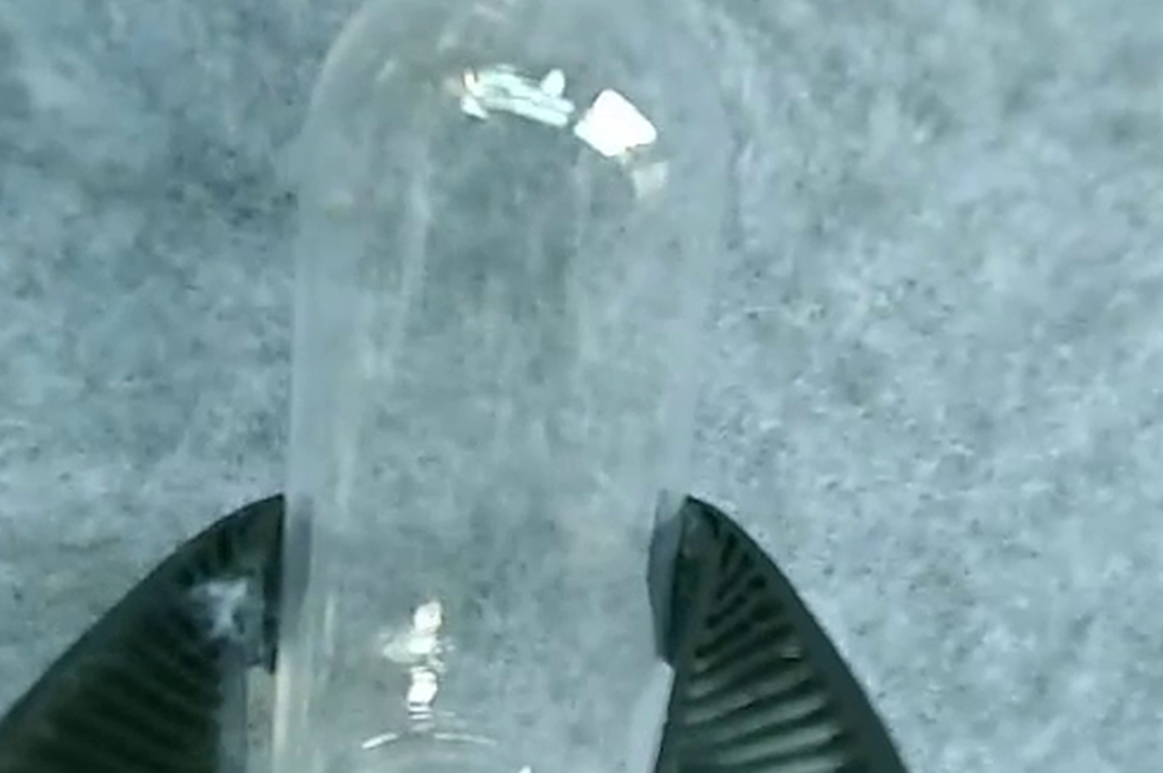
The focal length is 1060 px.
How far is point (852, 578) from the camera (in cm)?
14.7
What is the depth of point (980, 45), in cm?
13.0
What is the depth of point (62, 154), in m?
0.117
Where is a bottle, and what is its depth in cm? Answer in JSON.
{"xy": [513, 177], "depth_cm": 11.9}
